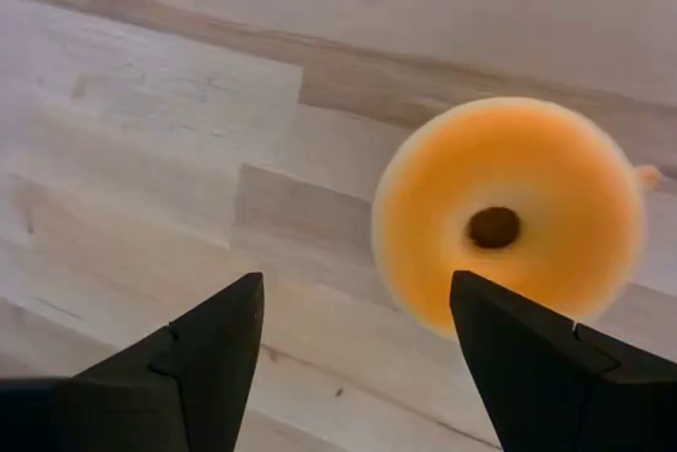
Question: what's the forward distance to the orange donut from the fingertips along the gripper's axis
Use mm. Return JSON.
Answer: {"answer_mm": 29}

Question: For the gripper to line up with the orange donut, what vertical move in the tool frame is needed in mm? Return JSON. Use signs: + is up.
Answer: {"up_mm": 12}

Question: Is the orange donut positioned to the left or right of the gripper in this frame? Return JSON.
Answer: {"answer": "right"}

